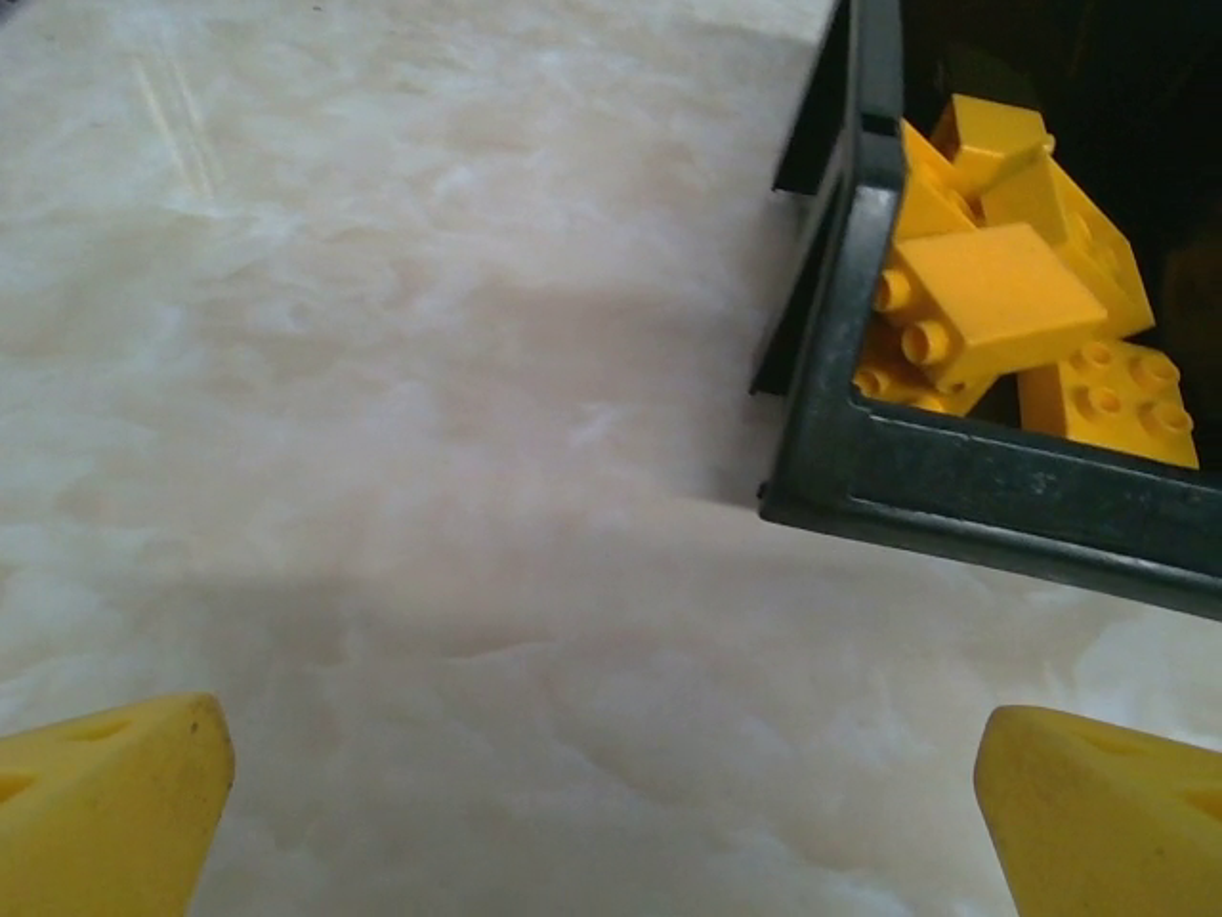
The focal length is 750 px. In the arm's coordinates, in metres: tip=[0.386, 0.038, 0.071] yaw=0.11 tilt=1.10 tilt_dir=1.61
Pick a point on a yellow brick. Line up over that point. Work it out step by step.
Yellow brick: at (986, 304)
Going straight down, the gripper lands at: (563, 831)
Error right in the image ~ 0.082 m
Error up in the image ~ 0.095 m
Image right, in the arm's axes = (cos(yaw), sin(yaw)) = (cos(0.11), sin(0.11)) = (0.994, 0.110)
Image up, in the arm's axes = (-sin(yaw), cos(yaw)) = (-0.110, 0.994)
Move = error right * image right + error up * image up = 0.082 * (0.994, 0.110) + 0.095 * (-0.110, 0.994) = (0.071, 0.103) m
Goal = tip + move = (0.386, 0.038) + (0.071, 0.103) = (0.457, 0.141) m
Distance to move = sqrt(0.071**2 + 0.103**2) = 0.125 m
Lined up before moving (within 0.02 m)? 0.125 >= 0.02, so no
